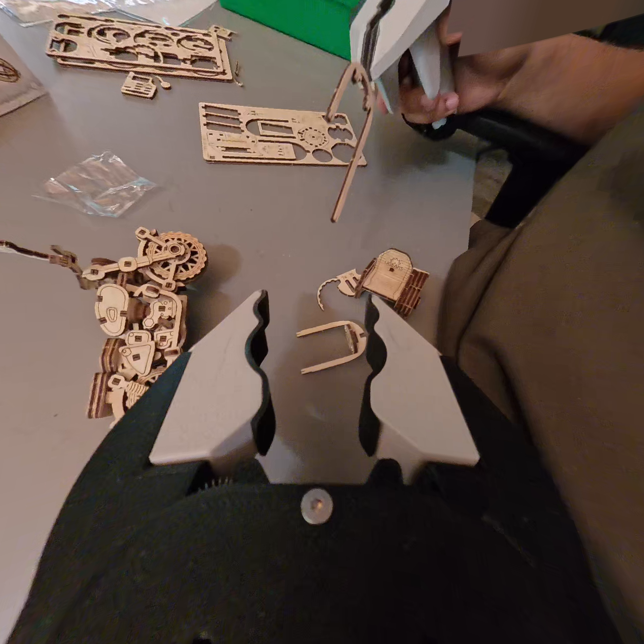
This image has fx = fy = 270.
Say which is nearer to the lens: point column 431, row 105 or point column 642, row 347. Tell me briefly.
Going with point column 642, row 347.
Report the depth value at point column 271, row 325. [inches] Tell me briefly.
Point column 271, row 325 sits about 7.8 inches away.
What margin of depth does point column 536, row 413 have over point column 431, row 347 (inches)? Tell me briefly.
by 1.9 inches
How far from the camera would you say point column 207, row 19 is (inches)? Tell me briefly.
14.2 inches, roughly.
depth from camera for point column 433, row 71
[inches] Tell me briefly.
7.1 inches or so.
